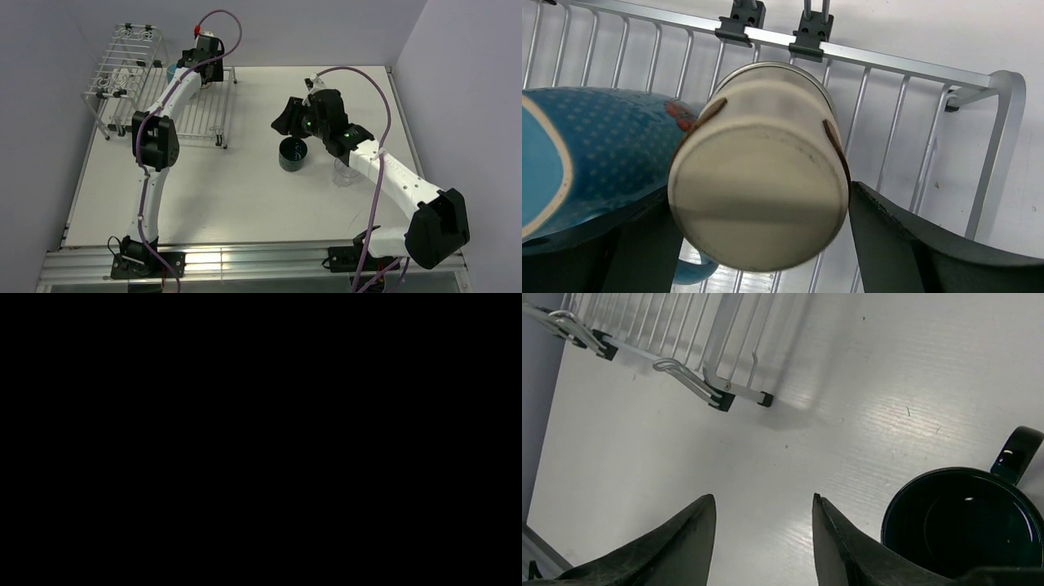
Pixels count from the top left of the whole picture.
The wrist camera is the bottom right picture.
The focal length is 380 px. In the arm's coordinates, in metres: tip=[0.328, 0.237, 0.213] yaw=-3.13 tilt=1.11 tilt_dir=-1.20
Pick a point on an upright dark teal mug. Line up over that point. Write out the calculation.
Upright dark teal mug: pixel (967, 523)
Going straight down, the gripper lands at: (912, 505)
Gap right in the picture ~ 0.041 m
Gap up in the picture ~ -0.012 m
Picture right, in the arm's axes = (cos(yaw), sin(yaw)) = (cos(-3.13), sin(-3.13)) = (-1.000, -0.012)
Picture up, in the arm's axes = (-sin(yaw), cos(yaw)) = (0.012, -1.000)
Move = gap right * picture right + gap up * picture up = 0.041 * (-1.000, -0.012) + (-0.012) * (0.012, -1.000) = (-0.041, 0.012) m
New position = tip + move = (0.328, 0.237) + (-0.041, 0.012) = (0.287, 0.249) m
Distance to move = sqrt((-0.041)**2 + 0.012**2) = 0.043 m
Lined up before moving (within 0.02 m)? 0.043 >= 0.02, so no
